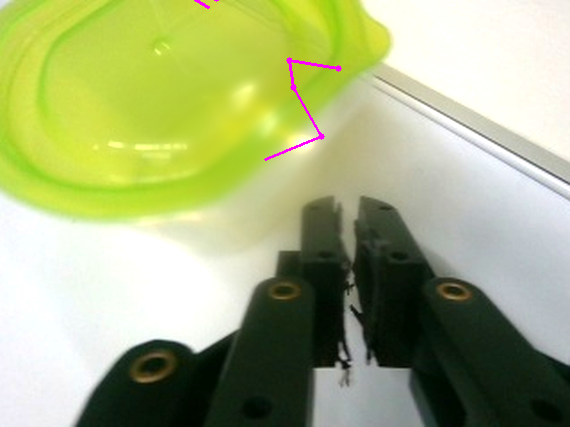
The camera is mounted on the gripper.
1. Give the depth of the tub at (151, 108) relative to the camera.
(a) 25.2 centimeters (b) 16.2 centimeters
b
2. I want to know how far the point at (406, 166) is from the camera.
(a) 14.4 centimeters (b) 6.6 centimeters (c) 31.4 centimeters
a
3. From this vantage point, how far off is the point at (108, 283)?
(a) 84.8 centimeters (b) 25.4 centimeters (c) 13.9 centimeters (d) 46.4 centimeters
c
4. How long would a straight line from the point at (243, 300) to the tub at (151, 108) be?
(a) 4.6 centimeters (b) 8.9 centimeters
b
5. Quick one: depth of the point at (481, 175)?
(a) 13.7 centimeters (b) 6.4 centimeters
a
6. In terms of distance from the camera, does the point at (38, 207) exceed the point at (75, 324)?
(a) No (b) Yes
b
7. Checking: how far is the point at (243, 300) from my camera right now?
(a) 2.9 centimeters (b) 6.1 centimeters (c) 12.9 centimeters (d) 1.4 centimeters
c
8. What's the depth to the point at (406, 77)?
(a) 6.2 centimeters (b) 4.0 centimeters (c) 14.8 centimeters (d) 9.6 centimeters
c
